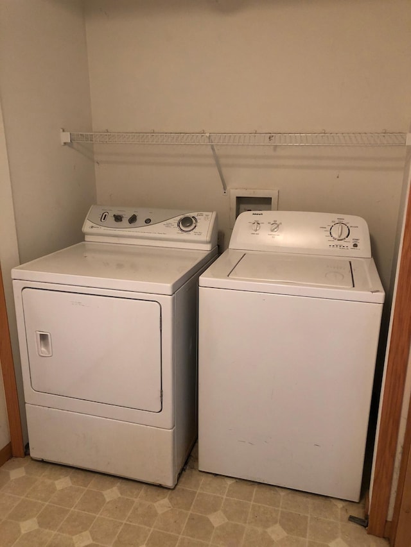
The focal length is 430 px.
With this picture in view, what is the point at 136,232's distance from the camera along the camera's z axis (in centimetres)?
211

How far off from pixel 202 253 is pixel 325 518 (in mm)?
1182

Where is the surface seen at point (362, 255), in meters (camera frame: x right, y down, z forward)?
(0.70, -0.08, 1.91)

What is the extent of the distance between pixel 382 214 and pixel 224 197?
2.63 ft

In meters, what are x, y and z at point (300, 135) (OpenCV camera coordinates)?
(0.46, -0.66, 2.04)

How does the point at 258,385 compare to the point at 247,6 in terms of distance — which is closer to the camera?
the point at 258,385

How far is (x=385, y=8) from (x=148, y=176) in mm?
1369

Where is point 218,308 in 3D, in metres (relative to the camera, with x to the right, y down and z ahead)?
(0.05, 0.13, 1.59)

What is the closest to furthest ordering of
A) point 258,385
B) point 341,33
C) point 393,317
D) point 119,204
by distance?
1. point 393,317
2. point 258,385
3. point 341,33
4. point 119,204

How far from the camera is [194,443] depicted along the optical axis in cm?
203

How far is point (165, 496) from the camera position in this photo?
171 cm

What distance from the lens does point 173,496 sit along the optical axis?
1.71 metres

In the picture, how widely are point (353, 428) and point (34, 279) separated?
1.34 meters

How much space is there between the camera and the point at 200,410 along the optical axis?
5.73 feet

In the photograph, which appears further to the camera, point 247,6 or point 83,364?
point 247,6

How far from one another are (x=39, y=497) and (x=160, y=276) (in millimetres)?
1014

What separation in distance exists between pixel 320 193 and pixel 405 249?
3.00 ft

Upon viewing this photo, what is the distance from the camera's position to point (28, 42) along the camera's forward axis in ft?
5.90

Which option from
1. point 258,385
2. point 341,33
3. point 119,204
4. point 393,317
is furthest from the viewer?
point 119,204

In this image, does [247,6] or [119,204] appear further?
[119,204]

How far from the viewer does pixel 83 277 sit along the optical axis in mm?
1595

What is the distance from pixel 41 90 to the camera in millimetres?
1909

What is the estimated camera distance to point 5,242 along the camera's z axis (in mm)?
1731
